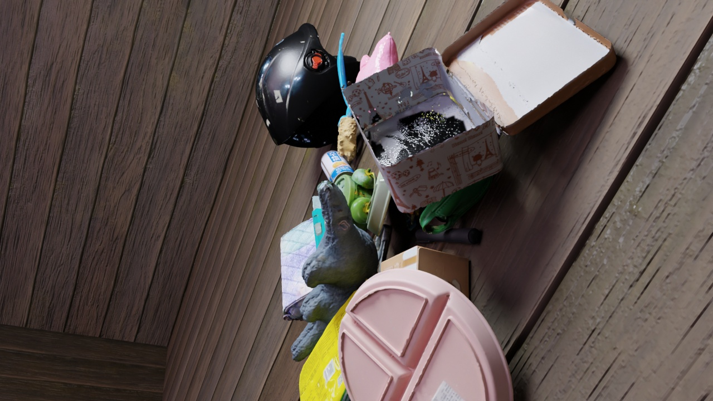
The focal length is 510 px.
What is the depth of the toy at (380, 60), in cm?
93.7
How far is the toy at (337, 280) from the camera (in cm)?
79.0
